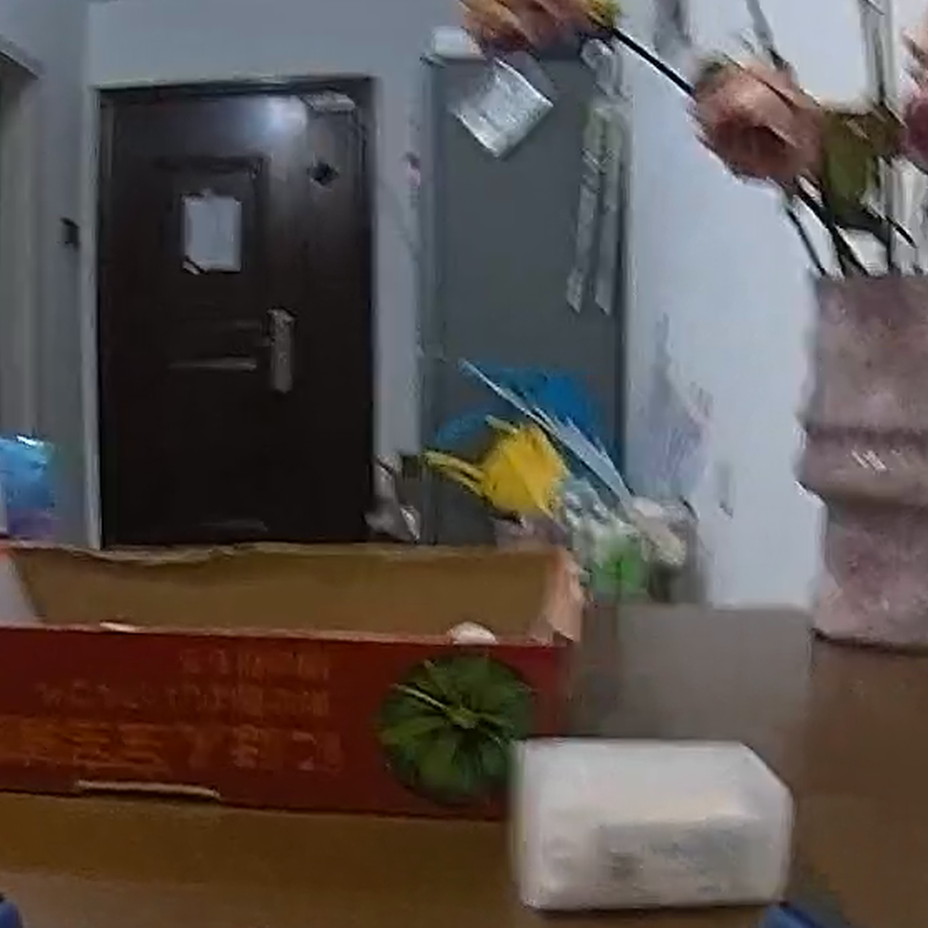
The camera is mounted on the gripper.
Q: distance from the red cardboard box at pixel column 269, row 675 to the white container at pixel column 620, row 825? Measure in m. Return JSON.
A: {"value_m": 0.15}
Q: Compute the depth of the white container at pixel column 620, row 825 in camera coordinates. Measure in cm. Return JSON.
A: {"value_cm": 37}
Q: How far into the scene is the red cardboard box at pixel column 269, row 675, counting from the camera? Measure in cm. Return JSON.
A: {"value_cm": 45}
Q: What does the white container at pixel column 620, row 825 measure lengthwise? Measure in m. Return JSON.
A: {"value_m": 0.09}
